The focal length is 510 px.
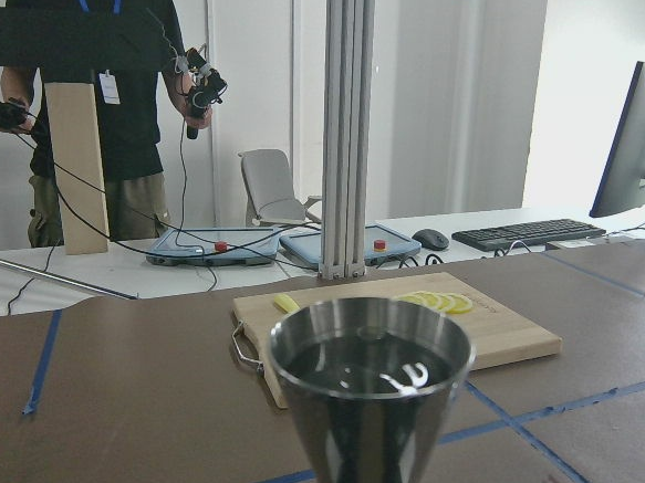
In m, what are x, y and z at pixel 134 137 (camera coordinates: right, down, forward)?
(-0.582, -0.322, 1.599)

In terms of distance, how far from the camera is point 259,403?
0.482 metres

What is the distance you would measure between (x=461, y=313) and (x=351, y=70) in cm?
35.8

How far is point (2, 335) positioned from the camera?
608mm

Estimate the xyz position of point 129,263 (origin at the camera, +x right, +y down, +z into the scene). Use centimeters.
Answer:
(-43.8, 5.0, 117.6)

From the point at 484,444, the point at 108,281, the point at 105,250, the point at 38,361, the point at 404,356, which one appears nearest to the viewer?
the point at 404,356

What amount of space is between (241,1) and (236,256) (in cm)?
177.7

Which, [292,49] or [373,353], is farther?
[292,49]

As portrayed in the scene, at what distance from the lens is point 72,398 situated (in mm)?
488

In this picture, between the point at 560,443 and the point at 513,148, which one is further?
the point at 513,148

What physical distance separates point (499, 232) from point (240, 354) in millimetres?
1045

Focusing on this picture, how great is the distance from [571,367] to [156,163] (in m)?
1.435

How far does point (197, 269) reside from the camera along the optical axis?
114.7 cm

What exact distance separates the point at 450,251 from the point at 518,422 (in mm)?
866

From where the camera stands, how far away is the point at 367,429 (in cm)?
15.2

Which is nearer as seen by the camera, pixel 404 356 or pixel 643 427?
pixel 404 356

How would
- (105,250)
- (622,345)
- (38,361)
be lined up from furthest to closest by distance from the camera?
1. (105,250)
2. (622,345)
3. (38,361)

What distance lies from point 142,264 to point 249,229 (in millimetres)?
291

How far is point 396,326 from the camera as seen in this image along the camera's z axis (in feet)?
0.651

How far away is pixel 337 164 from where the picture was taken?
0.735 meters

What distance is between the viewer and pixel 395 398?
0.148m

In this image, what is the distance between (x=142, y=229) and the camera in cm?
166.8

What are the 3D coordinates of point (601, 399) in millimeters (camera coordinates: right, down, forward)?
(269, 153, 492)
